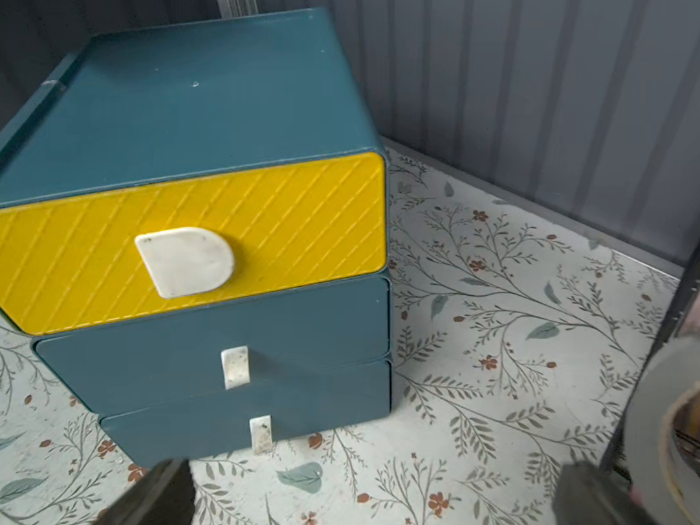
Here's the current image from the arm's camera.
In the left-right direction, the yellow drawer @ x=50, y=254 is displaced from the claw by 14.4cm left.
Depth-wise, along the approach, the yellow drawer lies in front of the fingers by 10.1cm.
